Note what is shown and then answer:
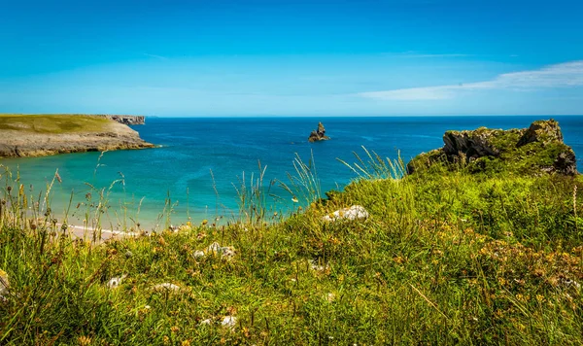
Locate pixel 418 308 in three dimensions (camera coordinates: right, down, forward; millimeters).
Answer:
(1271, 1359, 3707)

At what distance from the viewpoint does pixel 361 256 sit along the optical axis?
17.4 feet

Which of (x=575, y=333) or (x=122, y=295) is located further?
(x=122, y=295)

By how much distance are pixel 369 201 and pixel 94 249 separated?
5.13m

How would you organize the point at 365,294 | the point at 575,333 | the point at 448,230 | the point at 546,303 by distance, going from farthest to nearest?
the point at 448,230 > the point at 365,294 > the point at 546,303 > the point at 575,333

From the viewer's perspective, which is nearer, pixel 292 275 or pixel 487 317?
pixel 487 317

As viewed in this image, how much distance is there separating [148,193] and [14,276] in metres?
32.0

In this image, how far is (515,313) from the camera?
11.9ft

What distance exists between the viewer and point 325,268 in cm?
509

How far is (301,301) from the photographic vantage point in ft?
13.6

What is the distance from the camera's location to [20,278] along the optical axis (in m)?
3.36

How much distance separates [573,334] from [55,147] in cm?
7487

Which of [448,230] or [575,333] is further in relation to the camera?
[448,230]

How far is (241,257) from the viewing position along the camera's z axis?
5613 millimetres

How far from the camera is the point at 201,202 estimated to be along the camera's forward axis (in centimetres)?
3022

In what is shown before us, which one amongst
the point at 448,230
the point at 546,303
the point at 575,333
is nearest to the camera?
the point at 575,333

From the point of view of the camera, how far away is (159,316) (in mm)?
3654

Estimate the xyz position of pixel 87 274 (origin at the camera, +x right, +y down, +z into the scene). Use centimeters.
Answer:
(-230, 115, 418)

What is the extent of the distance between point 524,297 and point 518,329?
1.86 feet

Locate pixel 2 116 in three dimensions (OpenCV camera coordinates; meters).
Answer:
(-61.30, -12.05, 78.44)

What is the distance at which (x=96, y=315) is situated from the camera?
328 centimetres

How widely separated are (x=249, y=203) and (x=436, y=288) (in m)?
4.18

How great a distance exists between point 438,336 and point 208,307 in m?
2.38
